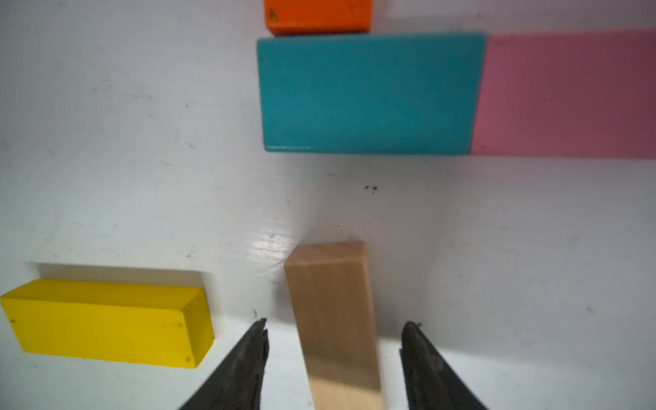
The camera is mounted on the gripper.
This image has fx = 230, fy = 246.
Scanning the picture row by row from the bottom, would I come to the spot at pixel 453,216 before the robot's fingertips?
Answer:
no
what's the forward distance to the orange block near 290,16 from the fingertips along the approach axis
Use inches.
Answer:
0.5 in
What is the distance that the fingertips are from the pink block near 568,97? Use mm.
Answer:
105 mm
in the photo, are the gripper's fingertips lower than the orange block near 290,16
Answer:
yes
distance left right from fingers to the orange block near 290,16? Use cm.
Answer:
1.0 cm to the left
